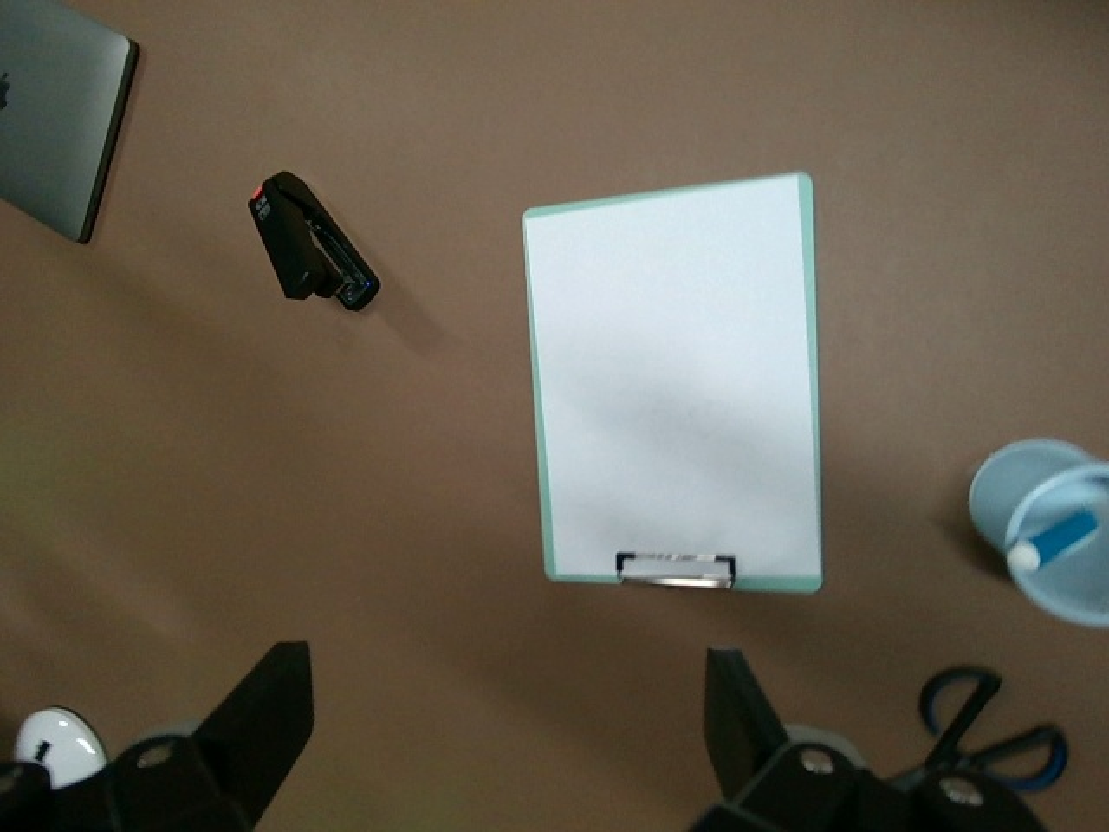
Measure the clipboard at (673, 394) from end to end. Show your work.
Actual size ≈ 30.6 cm
Edge pixels: (666, 190), (681, 584)
Size in pixels = sqrt((681 - 666)^2 + (584 - 190)^2) = 394 px
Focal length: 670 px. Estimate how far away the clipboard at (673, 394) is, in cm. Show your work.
Depth = focal length * actual size / size in pixels = 670 * 30.6 / 394 = 52.0 cm
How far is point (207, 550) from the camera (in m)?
0.698
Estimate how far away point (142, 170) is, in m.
0.673
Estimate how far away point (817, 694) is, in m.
0.513
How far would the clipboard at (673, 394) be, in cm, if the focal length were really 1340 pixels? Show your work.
Depth = focal length * actual size / size in pixels = 1340 * 30.6 / 394 = 104.1 cm
